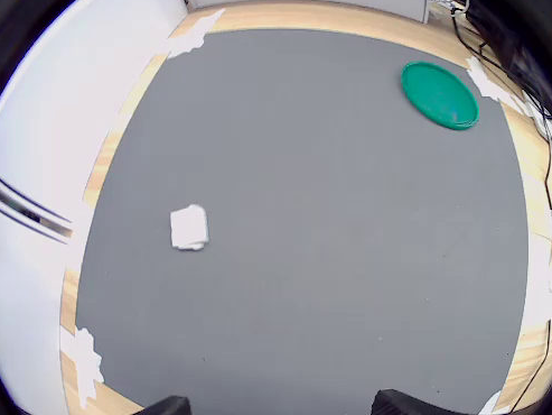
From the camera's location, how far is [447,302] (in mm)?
178

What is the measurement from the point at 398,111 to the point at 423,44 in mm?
144

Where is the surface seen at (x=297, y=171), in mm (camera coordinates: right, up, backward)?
(15, 26, -225)

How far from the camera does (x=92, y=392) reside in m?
0.187

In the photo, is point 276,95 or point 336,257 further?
point 276,95

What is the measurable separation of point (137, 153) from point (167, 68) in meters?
0.115

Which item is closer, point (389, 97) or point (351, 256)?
point (351, 256)

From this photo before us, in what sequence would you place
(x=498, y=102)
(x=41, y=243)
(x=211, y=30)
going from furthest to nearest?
(x=211, y=30)
(x=498, y=102)
(x=41, y=243)

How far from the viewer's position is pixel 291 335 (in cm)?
18.8

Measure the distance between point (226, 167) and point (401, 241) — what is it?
136mm

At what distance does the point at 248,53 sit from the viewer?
28.1 centimetres

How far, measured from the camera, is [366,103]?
0.239 metres

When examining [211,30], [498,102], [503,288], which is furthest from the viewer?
[211,30]

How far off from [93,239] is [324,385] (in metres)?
0.222

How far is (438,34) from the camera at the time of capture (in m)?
0.276

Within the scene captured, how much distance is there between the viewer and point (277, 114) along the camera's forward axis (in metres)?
0.245

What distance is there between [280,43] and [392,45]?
0.401 feet

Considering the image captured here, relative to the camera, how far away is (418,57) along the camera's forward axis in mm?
256

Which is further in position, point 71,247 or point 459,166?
point 71,247

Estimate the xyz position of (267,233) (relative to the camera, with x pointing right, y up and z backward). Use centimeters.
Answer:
(-0.6, -1.7, -21.3)

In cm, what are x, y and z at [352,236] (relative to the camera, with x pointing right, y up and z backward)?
(4.9, -1.8, -20.4)

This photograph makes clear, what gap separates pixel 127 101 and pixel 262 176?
19.5 centimetres

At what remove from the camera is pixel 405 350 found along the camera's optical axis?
0.172m
